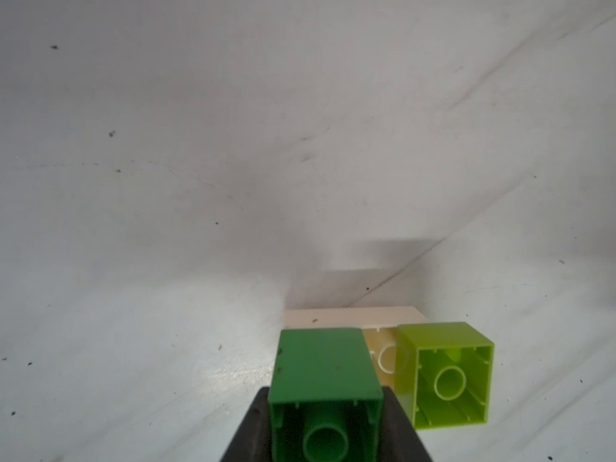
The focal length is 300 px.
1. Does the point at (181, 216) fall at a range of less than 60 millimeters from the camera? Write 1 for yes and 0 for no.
0
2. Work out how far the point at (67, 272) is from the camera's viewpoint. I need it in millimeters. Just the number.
133
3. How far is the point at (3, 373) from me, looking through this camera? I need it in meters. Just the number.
0.138
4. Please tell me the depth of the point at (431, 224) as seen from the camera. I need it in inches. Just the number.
5.5
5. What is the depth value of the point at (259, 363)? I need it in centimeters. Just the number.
14.6
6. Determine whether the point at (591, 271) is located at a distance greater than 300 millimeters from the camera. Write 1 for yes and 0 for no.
0
